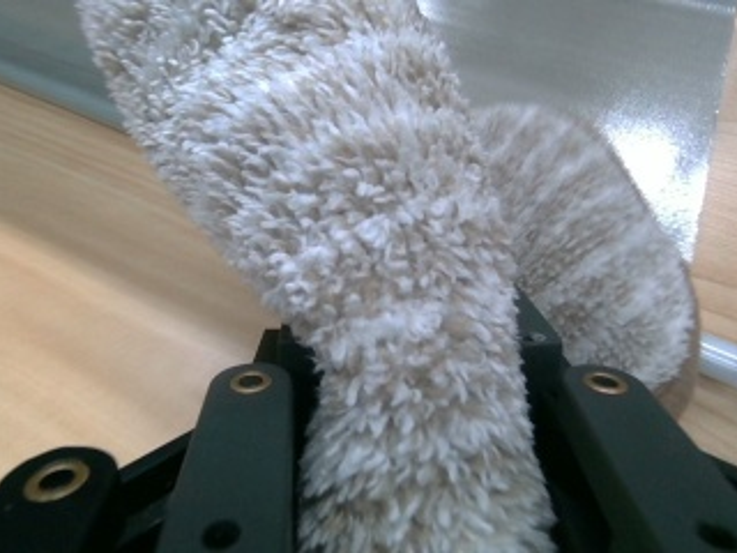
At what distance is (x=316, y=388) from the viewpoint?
76 millimetres

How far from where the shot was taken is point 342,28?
0.084m

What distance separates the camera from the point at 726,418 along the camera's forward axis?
14.0 centimetres

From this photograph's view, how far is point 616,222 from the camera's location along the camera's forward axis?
0.409 feet

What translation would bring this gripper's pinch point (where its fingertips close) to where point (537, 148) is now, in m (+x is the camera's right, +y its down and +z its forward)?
(0.041, -0.042, 0.028)

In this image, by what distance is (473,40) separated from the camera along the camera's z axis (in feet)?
0.854

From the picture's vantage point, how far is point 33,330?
153 mm

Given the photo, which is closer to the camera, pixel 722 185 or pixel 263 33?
pixel 263 33

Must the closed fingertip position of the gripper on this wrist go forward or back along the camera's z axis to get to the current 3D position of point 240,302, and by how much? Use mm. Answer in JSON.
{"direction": "forward", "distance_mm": 48}

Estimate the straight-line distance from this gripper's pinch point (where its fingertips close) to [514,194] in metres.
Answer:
0.047

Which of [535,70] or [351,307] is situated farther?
[535,70]

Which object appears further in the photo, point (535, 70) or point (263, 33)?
point (535, 70)

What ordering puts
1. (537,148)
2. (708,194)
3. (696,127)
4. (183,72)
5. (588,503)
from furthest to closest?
(696,127)
(708,194)
(537,148)
(183,72)
(588,503)

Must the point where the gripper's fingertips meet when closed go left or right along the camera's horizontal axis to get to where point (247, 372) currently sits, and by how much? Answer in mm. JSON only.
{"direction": "left", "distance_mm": 25}

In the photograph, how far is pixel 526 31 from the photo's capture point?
0.873ft

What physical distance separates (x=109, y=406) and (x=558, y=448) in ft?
0.395

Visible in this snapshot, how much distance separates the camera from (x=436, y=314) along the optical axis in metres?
0.072

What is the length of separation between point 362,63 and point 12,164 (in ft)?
0.605

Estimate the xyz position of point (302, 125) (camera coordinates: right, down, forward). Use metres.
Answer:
(-0.011, -0.024, 0.080)

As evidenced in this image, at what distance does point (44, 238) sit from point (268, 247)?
14.0 centimetres

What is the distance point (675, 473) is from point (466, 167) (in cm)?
5.0

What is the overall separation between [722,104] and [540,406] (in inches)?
8.85

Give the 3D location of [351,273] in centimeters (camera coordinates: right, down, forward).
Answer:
(-0.3, -0.1, 7.4)

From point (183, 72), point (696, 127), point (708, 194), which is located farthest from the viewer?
point (696, 127)

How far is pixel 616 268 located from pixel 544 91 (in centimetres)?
14.4

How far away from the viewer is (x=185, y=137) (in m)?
0.083

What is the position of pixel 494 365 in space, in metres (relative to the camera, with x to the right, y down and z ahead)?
(0.018, 0.013, 0.072)
